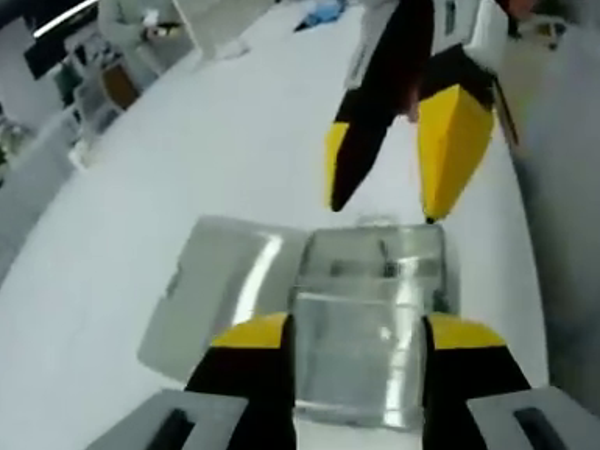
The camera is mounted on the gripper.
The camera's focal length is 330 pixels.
Relative to the camera, the point at (178, 310) sits at a depth of 27.9 centimeters.
The distance between the lens and the point at (354, 144) is 17.7 centimeters.
Looking through the camera, the point at (582, 165) is about 20.4 centimeters away.
Of the two, the point at (137, 27) and the point at (379, 175), the one nearest the camera is the point at (379, 175).
